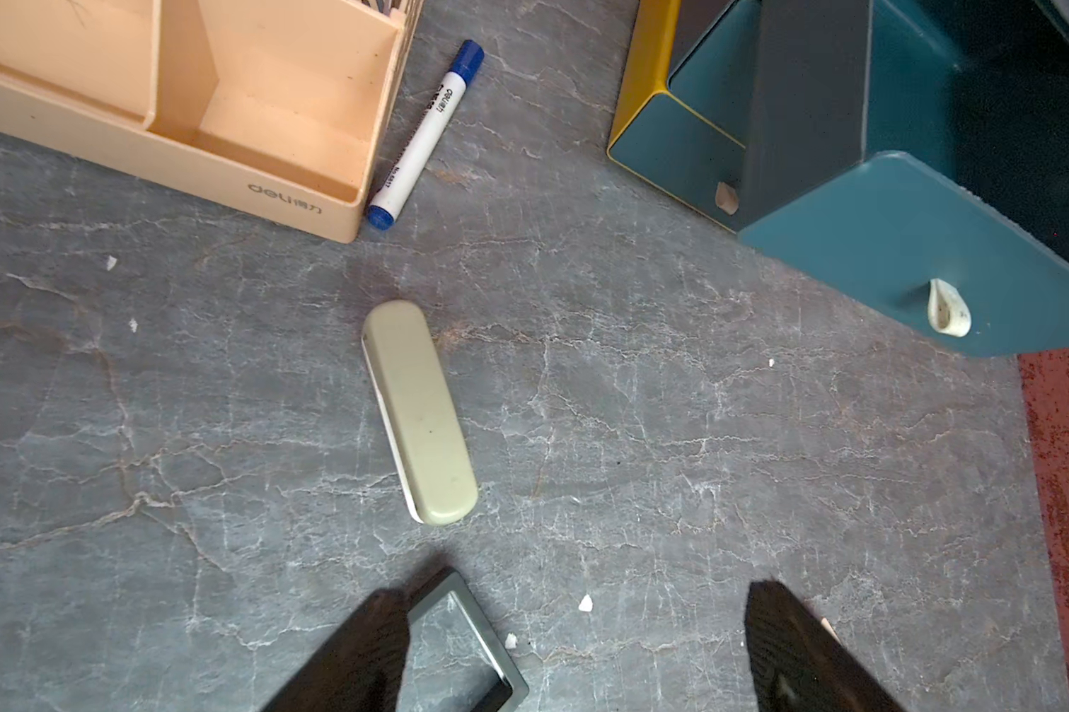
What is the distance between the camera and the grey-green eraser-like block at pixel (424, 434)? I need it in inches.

~8.9 inches

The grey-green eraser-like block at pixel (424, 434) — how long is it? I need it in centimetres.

~10.4 centimetres

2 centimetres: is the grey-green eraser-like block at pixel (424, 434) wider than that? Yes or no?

yes

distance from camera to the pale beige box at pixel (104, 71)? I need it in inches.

~8.1 inches

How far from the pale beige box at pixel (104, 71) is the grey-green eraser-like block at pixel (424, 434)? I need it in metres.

~0.203 metres

